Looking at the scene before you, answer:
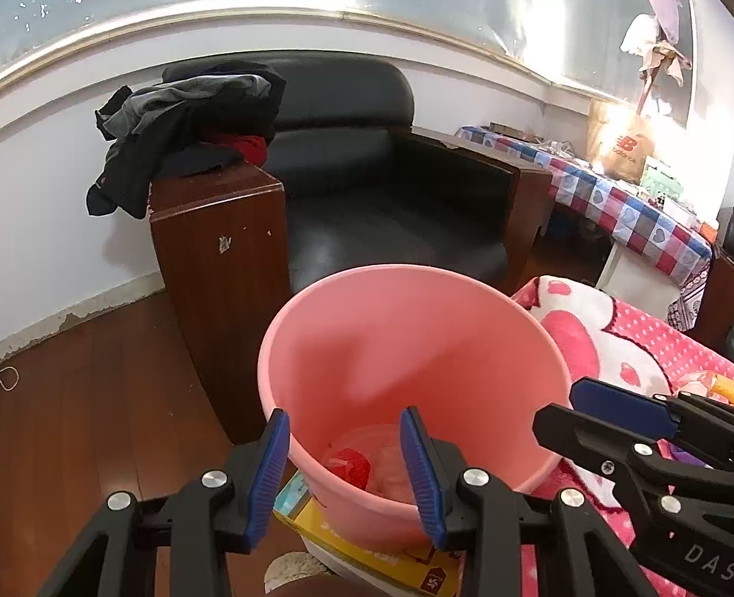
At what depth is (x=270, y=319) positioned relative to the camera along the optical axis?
50.8 centimetres

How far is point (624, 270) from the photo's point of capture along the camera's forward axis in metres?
1.075

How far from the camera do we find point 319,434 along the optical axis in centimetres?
31.8

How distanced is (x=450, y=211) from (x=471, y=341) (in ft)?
2.150

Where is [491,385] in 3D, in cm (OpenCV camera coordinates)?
(12.0, 8.1, 29.3)

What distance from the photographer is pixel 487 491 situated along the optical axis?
2.57 inches

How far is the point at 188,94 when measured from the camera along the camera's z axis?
17.51 inches

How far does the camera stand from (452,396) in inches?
13.40

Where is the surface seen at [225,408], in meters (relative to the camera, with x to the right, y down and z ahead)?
(-0.270, 0.206, 0.567)

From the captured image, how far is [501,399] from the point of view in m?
0.277

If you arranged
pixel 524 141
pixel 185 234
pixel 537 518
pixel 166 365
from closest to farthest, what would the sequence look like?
pixel 537 518 < pixel 185 234 < pixel 166 365 < pixel 524 141

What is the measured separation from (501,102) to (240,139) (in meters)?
1.602

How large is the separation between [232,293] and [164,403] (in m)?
0.512

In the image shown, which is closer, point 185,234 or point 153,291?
point 185,234

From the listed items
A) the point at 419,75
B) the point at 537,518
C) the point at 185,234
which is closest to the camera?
the point at 537,518

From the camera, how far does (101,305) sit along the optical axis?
0.961 m

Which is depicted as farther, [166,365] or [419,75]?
[419,75]

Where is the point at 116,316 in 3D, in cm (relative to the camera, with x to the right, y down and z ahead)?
(-91.5, 4.1, 96.3)

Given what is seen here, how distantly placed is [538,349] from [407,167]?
33.02 inches

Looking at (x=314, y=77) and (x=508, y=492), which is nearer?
(x=508, y=492)

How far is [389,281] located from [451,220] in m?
0.606

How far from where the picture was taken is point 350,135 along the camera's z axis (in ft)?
3.027

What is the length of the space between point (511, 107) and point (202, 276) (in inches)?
76.91
